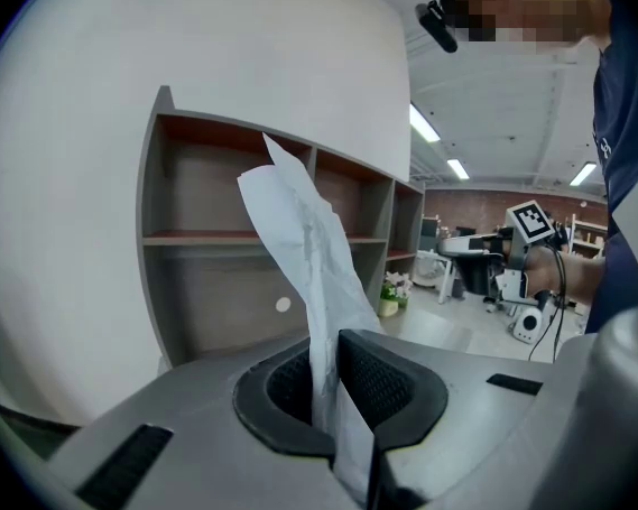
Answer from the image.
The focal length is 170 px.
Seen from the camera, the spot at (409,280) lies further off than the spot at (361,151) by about 109 mm.
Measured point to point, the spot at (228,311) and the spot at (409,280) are 688 mm apart.
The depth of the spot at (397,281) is 645 mm.
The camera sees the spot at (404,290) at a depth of 643 mm.
